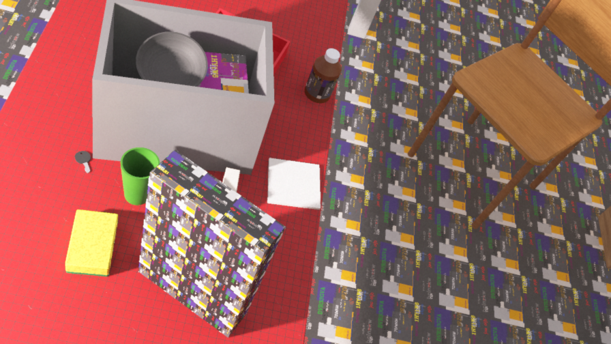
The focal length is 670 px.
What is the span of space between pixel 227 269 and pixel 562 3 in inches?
73.31

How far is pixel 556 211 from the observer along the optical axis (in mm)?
2728

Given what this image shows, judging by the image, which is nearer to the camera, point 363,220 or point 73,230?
point 73,230

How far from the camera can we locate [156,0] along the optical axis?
153.2 centimetres

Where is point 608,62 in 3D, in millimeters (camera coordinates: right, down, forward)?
(1042, -376, 2299)

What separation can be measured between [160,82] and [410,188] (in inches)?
64.62

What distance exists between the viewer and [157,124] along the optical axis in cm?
118.1

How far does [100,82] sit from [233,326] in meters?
0.451

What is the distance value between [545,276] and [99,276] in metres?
1.892

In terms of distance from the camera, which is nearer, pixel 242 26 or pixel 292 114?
pixel 242 26

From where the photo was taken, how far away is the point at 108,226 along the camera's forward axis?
1146mm

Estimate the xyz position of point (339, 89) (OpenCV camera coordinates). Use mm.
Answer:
(145, -346, 2813)

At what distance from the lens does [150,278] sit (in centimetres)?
113.7

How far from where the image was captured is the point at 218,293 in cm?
103.2

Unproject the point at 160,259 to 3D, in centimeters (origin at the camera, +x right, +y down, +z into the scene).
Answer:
(-23.1, 13.9, 106.6)

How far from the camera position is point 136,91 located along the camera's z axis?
110.7cm

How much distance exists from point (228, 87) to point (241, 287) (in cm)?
41.8

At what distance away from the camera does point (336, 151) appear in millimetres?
2618

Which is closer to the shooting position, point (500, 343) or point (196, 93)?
point (196, 93)

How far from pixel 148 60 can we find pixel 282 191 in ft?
1.158

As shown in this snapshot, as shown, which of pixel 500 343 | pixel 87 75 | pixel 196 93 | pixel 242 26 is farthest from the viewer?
pixel 500 343

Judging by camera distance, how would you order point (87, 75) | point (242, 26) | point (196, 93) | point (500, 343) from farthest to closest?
point (500, 343), point (87, 75), point (242, 26), point (196, 93)

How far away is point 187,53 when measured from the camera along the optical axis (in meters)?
1.225
